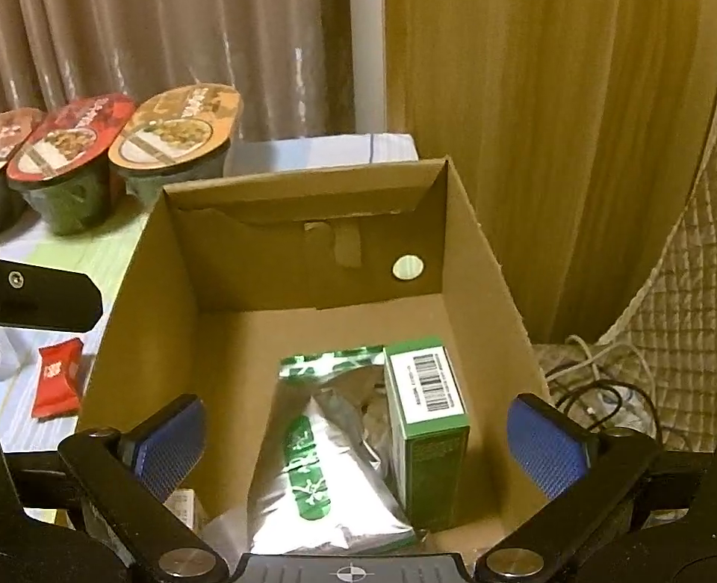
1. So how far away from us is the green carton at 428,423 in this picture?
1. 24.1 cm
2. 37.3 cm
1
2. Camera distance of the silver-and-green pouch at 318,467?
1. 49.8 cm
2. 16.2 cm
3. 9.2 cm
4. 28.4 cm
4
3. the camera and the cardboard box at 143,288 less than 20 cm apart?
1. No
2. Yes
1
